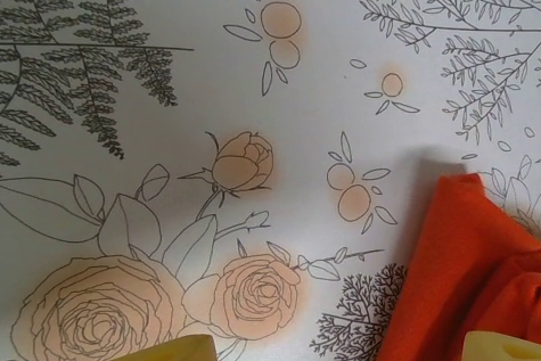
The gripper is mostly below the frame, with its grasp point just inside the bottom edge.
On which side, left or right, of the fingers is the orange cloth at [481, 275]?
Right
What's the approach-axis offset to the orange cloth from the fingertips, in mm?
45 mm
